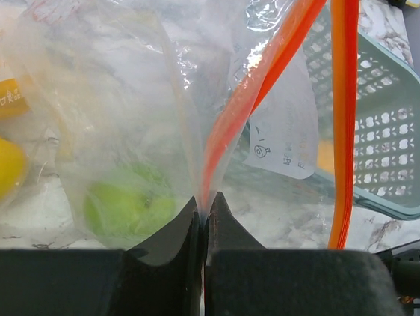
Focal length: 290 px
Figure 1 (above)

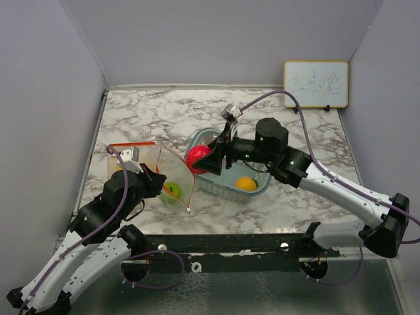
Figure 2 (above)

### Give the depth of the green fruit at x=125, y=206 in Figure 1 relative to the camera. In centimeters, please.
32.6 centimeters

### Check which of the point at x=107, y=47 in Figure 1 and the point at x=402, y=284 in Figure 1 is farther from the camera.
the point at x=402, y=284 in Figure 1

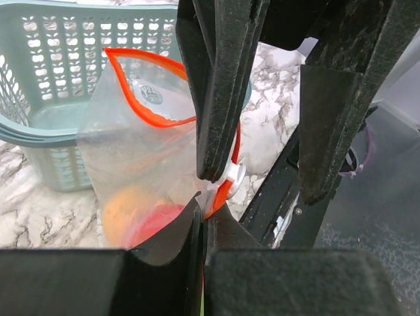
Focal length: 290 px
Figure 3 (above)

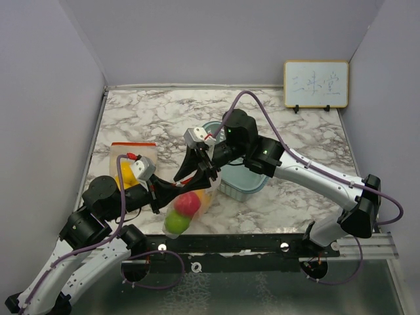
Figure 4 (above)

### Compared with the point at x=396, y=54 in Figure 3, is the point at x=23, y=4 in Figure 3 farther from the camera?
yes

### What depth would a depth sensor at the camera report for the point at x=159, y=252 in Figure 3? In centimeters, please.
7.5 centimeters

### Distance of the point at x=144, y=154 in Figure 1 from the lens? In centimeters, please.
34.3 centimeters

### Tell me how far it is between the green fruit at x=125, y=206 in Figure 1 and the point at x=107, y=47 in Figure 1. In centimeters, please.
18.8 centimeters

